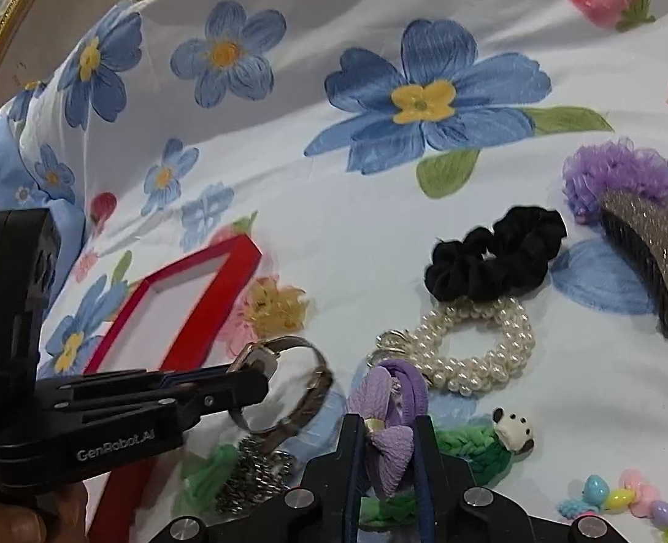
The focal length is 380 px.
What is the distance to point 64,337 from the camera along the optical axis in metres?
0.523

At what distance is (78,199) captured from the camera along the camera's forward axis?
72.5 cm

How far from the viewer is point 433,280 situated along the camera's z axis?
19.9 cm

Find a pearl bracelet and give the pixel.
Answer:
(475, 341)

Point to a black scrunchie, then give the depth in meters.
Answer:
(494, 264), 0.173 meters

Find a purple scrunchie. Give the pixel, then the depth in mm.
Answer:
(614, 170), 180 mm

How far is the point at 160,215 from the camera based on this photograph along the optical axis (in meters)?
0.555

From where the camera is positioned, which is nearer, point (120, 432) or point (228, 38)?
point (120, 432)

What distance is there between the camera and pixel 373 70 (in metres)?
0.439

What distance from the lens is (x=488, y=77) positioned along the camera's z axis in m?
0.364

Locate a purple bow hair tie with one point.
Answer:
(389,437)

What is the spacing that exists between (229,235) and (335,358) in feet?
0.802

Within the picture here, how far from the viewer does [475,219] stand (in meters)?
0.240

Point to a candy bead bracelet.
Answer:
(636, 504)

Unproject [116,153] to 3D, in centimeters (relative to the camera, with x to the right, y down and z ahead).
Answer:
(-41.8, -23.8, 61.2)

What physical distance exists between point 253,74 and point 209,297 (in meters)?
0.350

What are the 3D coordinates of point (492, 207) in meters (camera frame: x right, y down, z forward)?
(0.107, -0.047, 0.241)

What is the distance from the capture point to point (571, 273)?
6.85 inches

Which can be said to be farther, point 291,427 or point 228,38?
point 228,38

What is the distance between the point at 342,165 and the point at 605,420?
32.8 cm

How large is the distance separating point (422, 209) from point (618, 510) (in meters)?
0.229

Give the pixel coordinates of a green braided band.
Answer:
(467,445)

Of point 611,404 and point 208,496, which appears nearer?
point 611,404
